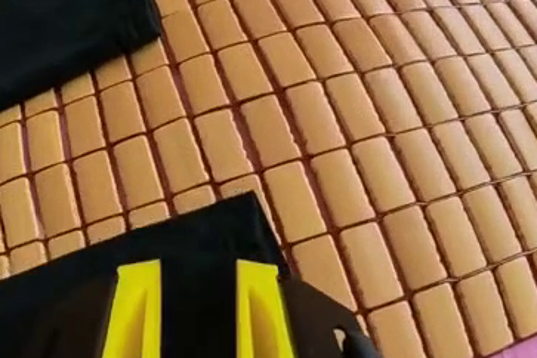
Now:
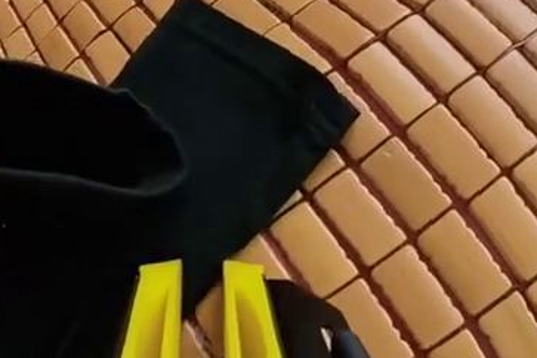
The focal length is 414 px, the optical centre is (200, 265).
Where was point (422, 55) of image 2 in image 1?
out of view
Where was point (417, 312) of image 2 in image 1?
[116, 119]
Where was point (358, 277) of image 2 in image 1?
[91, 93]
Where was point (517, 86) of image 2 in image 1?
[249, 8]
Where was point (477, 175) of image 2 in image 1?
[191, 49]
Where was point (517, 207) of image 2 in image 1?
[209, 72]
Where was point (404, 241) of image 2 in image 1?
[127, 78]
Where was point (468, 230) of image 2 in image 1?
[169, 78]
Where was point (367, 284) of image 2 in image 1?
[94, 98]
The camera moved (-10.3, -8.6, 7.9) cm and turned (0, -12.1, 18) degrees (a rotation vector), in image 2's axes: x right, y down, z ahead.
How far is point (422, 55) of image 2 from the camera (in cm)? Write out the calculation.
In image 1: out of view, so can't triangulate
Depth ≈ 14.6 cm
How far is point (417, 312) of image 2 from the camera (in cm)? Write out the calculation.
In image 1: (116, 119)
Lens distortion: too large to triangulate
Depth ≈ 14.1 cm
